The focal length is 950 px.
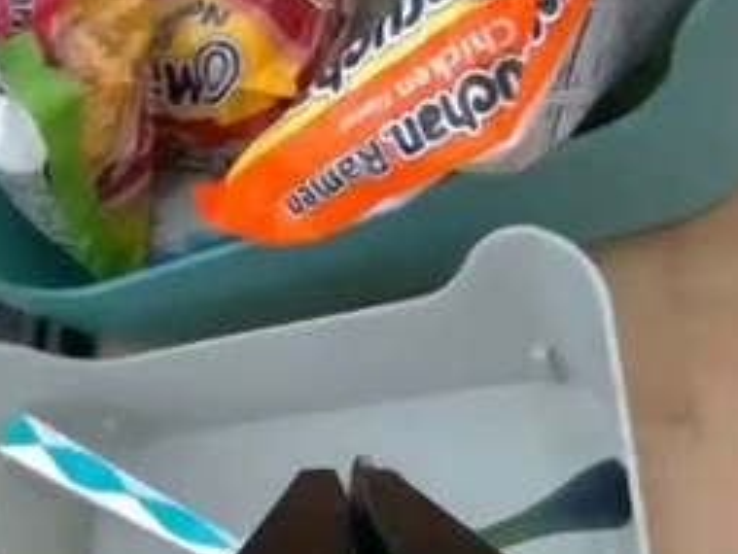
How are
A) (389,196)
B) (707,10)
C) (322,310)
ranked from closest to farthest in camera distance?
(707,10), (389,196), (322,310)

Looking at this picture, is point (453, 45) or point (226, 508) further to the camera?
point (226, 508)

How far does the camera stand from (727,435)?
0.846ft

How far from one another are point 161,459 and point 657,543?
0.518ft

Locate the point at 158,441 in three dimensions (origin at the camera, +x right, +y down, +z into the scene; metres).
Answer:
(-0.073, 0.057, 0.316)

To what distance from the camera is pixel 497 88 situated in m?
0.194

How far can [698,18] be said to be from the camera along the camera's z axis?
0.191 m

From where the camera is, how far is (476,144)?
7.86 inches

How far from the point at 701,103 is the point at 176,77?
0.492ft

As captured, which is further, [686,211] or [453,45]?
[686,211]

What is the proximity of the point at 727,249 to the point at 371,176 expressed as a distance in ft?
0.390

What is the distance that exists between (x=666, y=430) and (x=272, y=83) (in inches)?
5.78

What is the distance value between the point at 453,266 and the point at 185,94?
0.322ft

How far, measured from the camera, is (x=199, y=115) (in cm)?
28.8

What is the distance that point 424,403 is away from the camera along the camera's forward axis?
0.954ft

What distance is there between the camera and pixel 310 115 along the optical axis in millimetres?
221

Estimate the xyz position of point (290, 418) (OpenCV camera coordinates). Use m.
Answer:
(-0.026, 0.046, 0.305)

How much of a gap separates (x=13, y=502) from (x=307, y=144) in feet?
0.503

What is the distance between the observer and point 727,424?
259 millimetres

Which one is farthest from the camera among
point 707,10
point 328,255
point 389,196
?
point 328,255

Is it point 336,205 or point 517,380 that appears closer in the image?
point 336,205

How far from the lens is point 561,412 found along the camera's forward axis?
0.897ft

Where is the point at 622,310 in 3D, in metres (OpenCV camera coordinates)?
(0.072, 0.010, 0.282)
